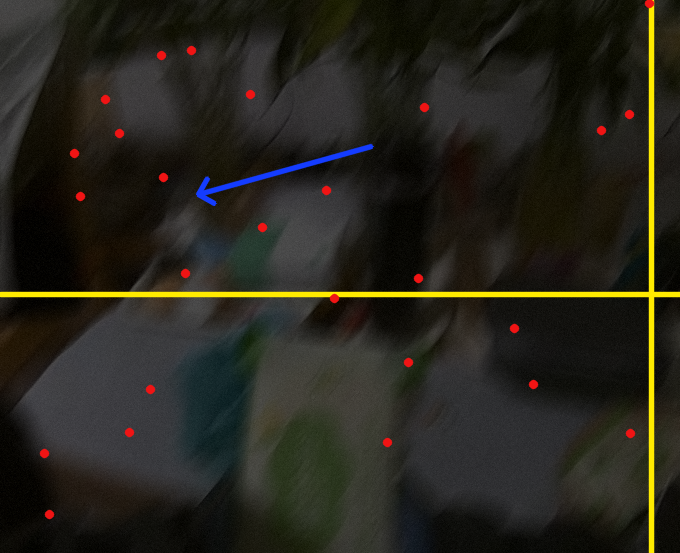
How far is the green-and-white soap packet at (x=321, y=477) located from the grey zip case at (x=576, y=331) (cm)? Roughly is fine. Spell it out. Forty-two centimetres.
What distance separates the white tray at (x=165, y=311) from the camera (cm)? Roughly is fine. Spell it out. Sixty-three centimetres.
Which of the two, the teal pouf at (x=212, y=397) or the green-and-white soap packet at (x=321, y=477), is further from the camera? The teal pouf.
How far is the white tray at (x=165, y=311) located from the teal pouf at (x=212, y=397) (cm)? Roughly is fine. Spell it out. Twenty-six centimetres.
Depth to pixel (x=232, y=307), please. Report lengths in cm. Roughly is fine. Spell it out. Sixty-three centimetres.
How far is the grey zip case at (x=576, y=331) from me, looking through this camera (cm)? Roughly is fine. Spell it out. Forty-six centimetres.
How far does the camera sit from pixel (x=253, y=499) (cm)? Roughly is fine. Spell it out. Twelve centimetres.
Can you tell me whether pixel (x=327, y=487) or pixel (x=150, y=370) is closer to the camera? Pixel (x=327, y=487).
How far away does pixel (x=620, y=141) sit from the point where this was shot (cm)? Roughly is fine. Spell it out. Ninety-five centimetres.
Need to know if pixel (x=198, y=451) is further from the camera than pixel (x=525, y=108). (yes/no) No.
